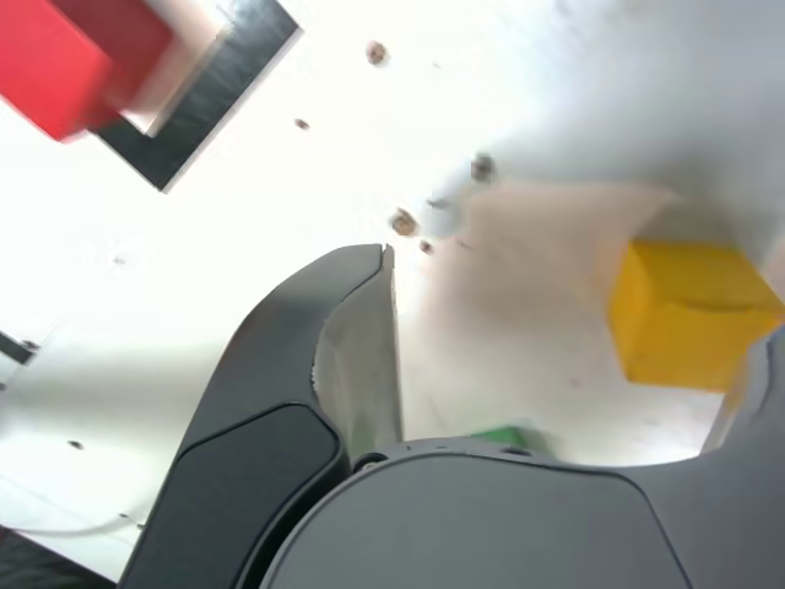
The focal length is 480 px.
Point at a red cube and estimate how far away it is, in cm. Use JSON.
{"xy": [68, 55], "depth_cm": 13.8}
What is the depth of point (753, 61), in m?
0.15
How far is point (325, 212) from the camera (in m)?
0.20
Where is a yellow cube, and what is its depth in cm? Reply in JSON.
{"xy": [687, 313], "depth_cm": 15.6}
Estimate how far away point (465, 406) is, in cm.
26.0
